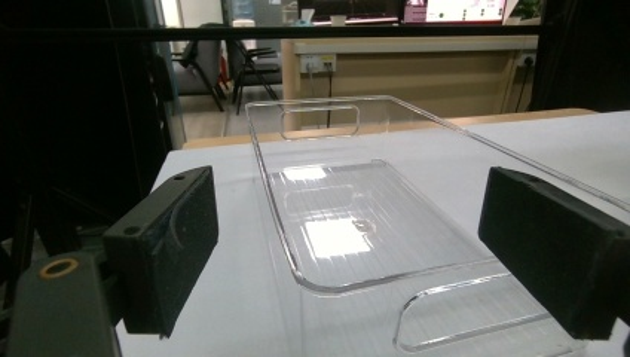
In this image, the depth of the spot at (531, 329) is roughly 18cm.
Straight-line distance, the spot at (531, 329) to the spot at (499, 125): 45cm.
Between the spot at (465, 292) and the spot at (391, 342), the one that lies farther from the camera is the spot at (465, 292).
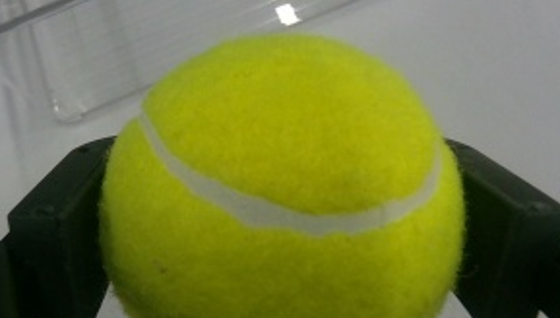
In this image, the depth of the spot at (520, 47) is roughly 21cm.
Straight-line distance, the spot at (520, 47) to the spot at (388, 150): 18cm.
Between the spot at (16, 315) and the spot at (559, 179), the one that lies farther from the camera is the spot at (559, 179).
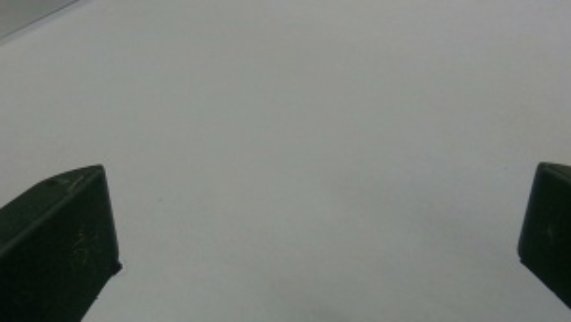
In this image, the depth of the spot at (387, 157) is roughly 21cm.
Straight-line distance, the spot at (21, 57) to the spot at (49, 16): 8cm.
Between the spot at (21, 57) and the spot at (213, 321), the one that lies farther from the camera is the spot at (21, 57).
